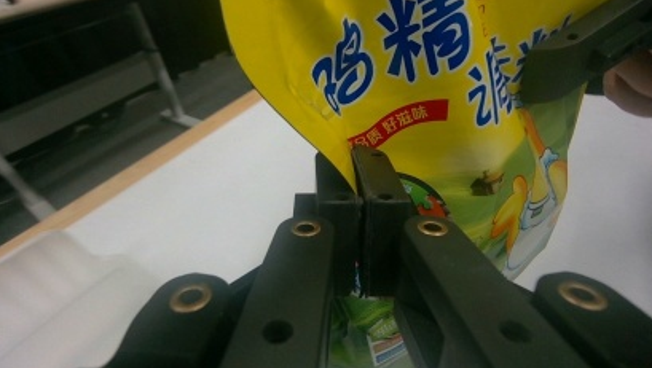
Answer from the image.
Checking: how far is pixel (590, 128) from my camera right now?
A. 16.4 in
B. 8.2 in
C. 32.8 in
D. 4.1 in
A. 16.4 in
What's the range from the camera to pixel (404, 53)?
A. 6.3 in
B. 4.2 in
B. 4.2 in
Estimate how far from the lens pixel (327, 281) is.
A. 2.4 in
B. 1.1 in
A. 2.4 in
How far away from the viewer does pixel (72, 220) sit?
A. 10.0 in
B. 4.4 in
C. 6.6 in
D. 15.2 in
D. 15.2 in
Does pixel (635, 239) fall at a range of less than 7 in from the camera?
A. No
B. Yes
A. No
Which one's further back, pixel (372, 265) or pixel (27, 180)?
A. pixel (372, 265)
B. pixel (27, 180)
B. pixel (27, 180)
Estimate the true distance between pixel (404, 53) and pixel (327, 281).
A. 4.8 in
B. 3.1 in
B. 3.1 in
